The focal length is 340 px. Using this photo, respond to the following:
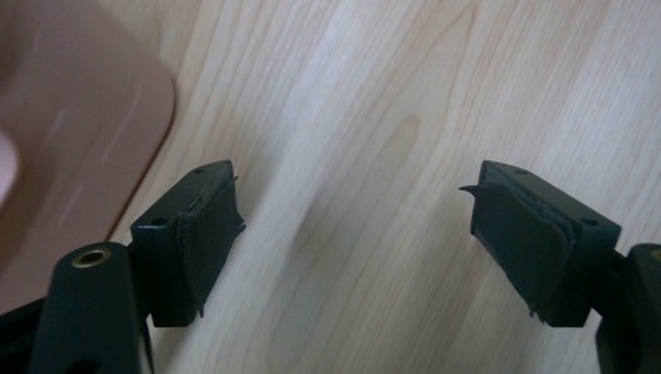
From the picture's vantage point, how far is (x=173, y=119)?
0.467 feet

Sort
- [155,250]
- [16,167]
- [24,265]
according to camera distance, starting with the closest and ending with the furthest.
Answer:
[155,250] → [16,167] → [24,265]

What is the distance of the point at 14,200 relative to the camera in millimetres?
95

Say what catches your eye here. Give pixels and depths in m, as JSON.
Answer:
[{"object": "pale wooden table", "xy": [374, 117], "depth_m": 0.126}]

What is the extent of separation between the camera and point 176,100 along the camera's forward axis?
0.144 m

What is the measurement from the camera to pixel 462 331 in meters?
0.109

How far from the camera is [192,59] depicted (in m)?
0.146

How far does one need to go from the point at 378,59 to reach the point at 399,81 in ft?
0.041

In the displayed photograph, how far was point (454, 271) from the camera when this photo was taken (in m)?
0.112

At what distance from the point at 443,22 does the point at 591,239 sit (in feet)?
0.317

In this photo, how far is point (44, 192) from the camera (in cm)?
10.2

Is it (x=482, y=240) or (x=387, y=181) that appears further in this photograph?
(x=387, y=181)

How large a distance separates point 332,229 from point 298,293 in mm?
26

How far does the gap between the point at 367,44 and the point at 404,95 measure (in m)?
0.026

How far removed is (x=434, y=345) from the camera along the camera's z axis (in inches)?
4.33

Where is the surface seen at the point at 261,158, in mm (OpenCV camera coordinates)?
(-27, -11, 132)

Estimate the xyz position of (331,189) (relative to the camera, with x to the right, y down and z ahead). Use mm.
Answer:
(0, 1, 125)

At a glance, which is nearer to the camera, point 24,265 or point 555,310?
point 555,310
